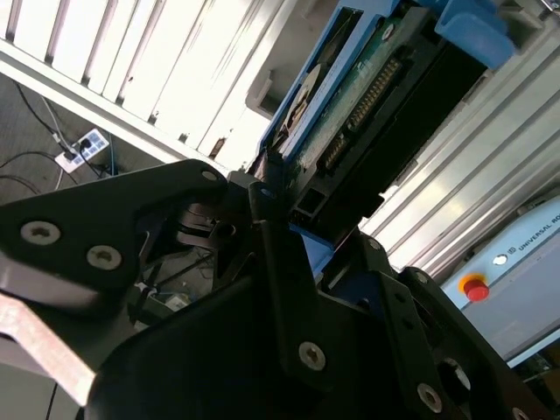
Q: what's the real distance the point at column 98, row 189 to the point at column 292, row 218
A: 6.1 centimetres
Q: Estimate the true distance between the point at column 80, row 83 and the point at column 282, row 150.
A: 33.0 centimetres
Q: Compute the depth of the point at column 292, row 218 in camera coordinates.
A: 12.0 centimetres
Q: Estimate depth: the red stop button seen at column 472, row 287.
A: 45.4 centimetres
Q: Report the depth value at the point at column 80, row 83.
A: 38.2 centimetres
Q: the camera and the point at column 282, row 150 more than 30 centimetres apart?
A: nope
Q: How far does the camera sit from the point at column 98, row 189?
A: 8.2 centimetres
